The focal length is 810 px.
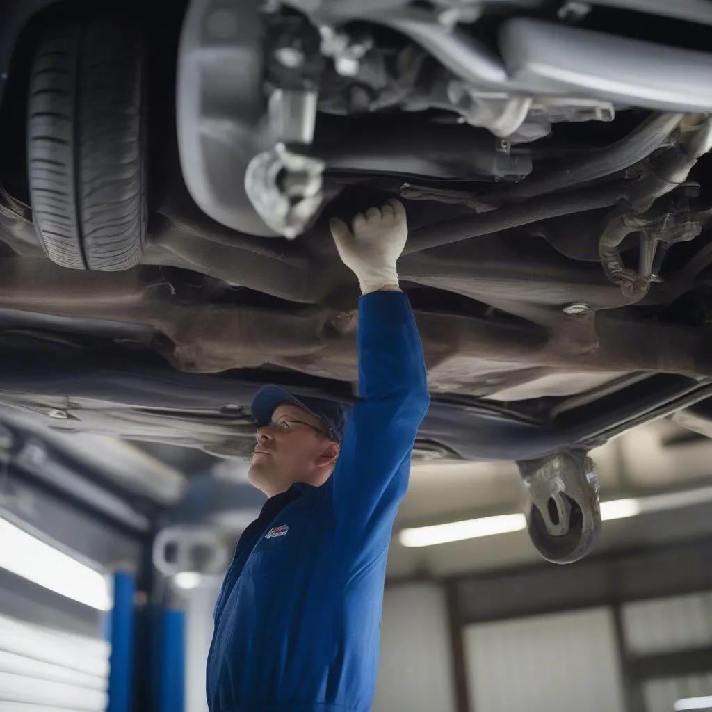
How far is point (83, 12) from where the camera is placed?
0.99m

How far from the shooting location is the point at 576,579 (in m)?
4.96

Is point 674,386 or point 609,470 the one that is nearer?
point 674,386

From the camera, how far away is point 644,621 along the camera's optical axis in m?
4.77

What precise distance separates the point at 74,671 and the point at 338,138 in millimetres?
2526

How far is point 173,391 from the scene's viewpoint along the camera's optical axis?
5.28 ft

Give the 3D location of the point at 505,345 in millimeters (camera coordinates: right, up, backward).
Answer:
(290, 21, -1562)

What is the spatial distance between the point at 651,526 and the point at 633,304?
11.6 ft

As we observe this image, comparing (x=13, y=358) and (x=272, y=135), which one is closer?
(x=272, y=135)

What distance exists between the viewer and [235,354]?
1504 mm

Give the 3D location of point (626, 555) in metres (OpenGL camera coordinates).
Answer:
(1.62, -1.19, -4.84)

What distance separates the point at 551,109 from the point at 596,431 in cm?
107

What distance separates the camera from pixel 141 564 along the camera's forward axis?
3.45 meters

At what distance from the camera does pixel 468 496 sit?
4.61 meters

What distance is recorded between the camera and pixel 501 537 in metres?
4.92

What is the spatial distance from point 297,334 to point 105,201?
0.54m

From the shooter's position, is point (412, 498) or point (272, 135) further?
point (412, 498)

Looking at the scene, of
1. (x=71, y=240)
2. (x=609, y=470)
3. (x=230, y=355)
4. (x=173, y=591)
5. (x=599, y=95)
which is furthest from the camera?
(x=609, y=470)

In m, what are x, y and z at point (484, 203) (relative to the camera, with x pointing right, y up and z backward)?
(0.19, 0.22, -1.19)

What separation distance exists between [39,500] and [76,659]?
595 millimetres

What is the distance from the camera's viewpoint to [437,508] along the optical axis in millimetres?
4738

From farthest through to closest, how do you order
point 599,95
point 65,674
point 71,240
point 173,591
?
point 173,591, point 65,674, point 71,240, point 599,95

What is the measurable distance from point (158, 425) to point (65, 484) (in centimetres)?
145
